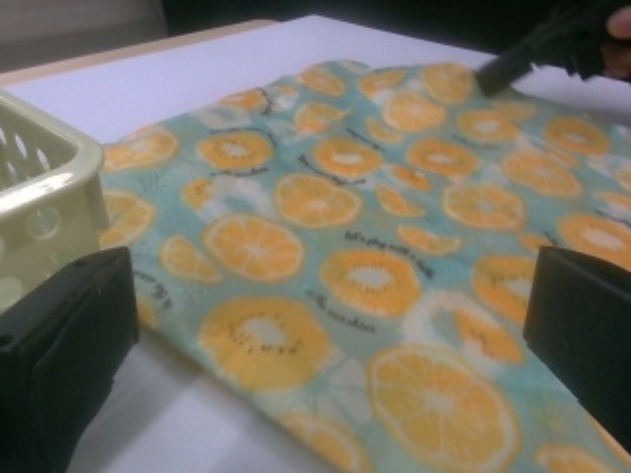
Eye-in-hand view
- Are the camera and pixel x=26, y=194 more than 50 millimeters apart?
= yes
- Estimate the distance from the camera to pixel x=430, y=389. (Unit: millimetres)
= 167
- Depth to the cloth at pixel x=383, y=227, please. (Unit: millimetres)
= 243
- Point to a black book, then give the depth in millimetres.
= not in frame
